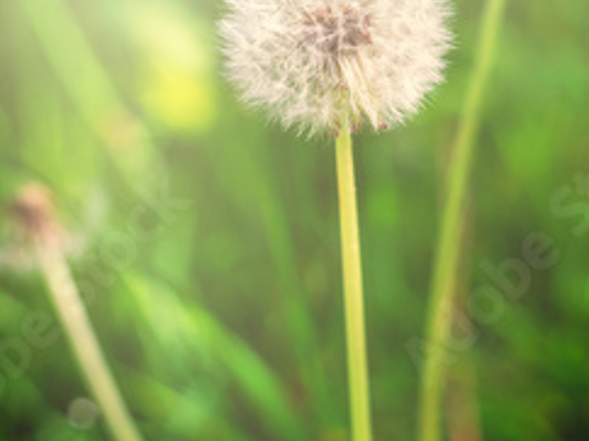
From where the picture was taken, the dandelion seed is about 24.5 centimeters away.
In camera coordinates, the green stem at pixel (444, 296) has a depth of 34.3 centimeters.
